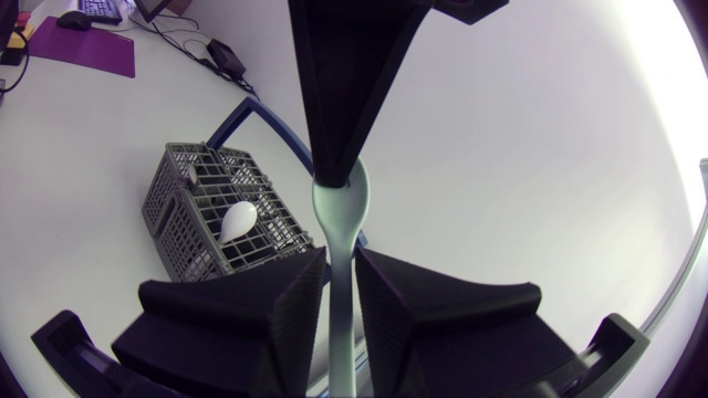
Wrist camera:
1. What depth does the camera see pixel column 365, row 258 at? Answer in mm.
about 85 mm
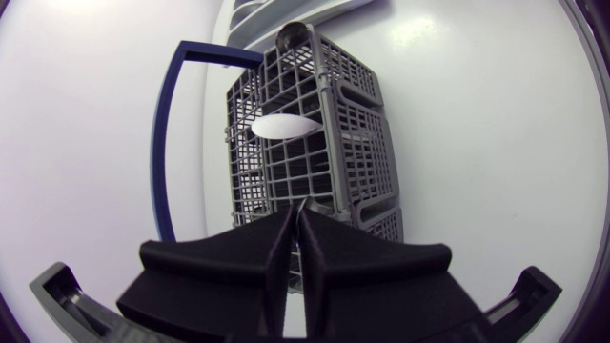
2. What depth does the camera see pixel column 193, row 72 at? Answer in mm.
about 658 mm
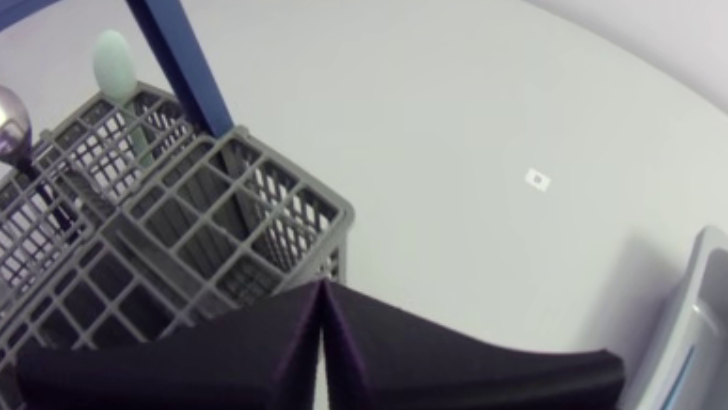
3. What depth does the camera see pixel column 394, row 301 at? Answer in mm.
about 251 mm
